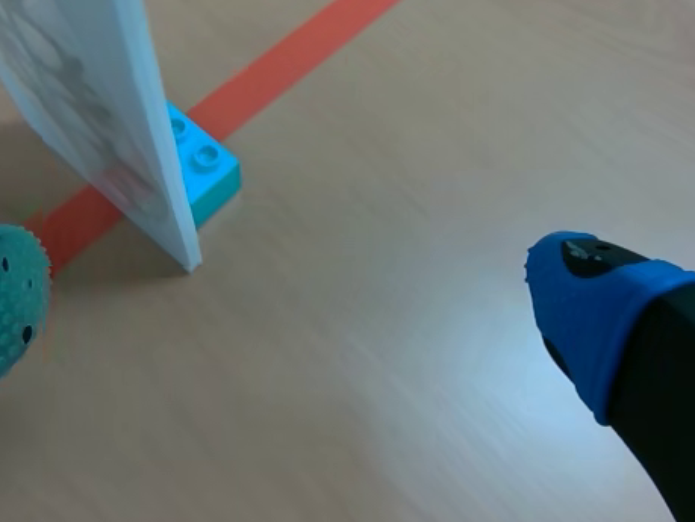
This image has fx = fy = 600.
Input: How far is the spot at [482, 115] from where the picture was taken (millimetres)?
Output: 251 mm
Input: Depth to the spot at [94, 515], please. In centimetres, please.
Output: 18.8 cm
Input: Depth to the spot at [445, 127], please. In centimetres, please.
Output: 24.7 cm
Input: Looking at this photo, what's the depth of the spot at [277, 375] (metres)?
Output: 0.207 m
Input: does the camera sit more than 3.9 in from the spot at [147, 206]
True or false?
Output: true
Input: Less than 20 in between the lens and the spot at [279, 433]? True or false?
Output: true
